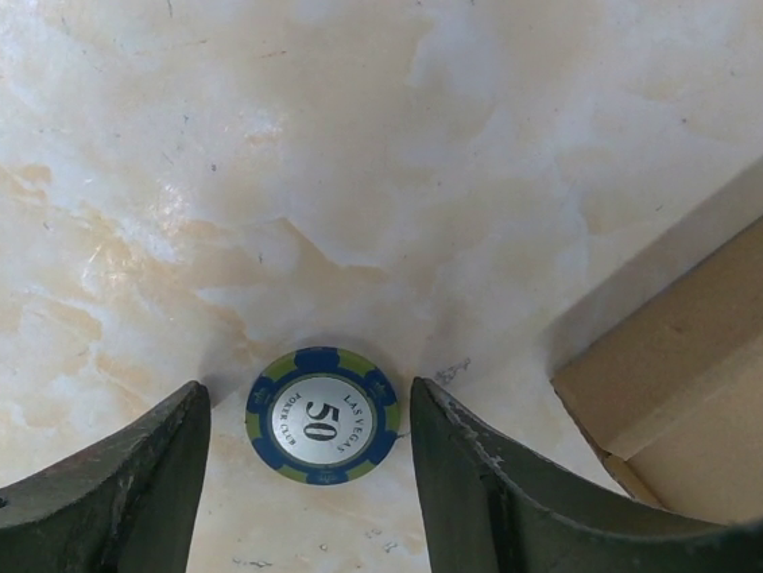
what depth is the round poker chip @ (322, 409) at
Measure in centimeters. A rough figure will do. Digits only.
15
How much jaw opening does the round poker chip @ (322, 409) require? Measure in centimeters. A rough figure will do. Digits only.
4
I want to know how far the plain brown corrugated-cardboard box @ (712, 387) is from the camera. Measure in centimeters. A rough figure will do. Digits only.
11
